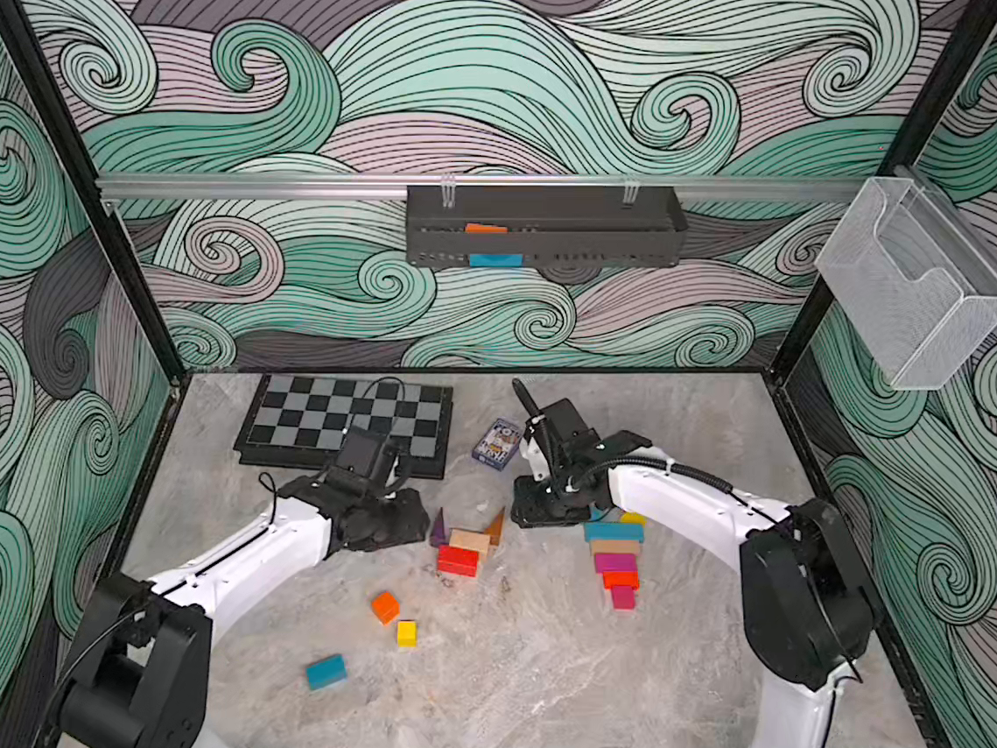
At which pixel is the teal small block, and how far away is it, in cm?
(333, 669), 85.7 cm
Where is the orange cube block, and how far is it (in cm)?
(386, 608), 90.1 cm
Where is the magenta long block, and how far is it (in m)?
(605, 561), 0.979 m
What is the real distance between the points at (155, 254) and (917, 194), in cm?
116.2
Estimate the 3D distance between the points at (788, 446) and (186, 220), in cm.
110.1
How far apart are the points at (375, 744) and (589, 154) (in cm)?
87.7
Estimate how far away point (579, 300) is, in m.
1.168
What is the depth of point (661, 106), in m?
0.899
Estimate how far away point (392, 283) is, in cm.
114.2
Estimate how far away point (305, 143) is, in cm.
94.0
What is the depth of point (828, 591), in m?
0.529
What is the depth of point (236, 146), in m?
0.943
